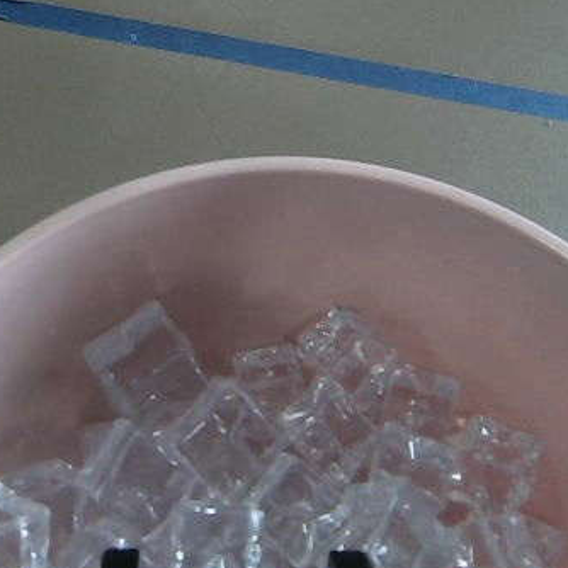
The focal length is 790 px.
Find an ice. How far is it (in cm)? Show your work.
Pixel: (145, 366)
Endpoints: (118, 325), (177, 411)
Size in the image = sqrt((177 - 118)**2 + (411 - 325)**2) = 104 px
Physical size ~ 2.8 cm
Distance = focal length * physical size / size in the image = 790 * 2.8 / 104 = 21.3 cm
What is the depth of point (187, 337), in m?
0.22
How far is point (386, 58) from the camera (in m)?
0.29
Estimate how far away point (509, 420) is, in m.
0.21
